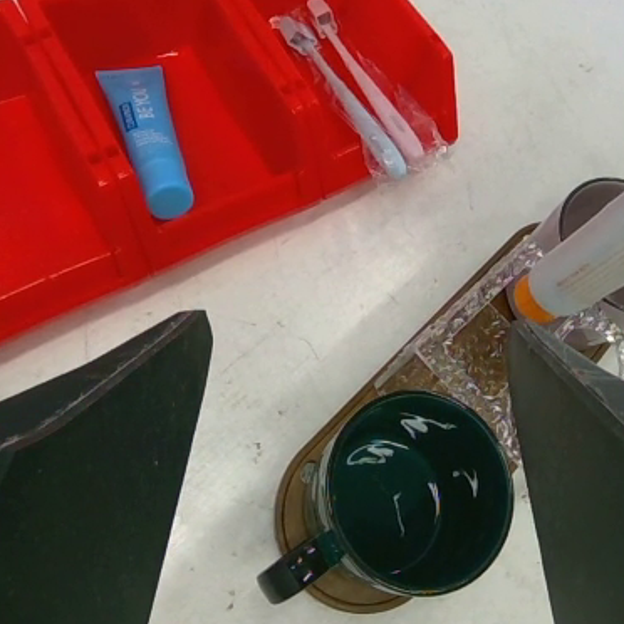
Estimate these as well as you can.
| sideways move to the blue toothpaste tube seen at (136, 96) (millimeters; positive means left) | 154 |
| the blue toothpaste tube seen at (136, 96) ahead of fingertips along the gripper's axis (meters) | 0.26 |
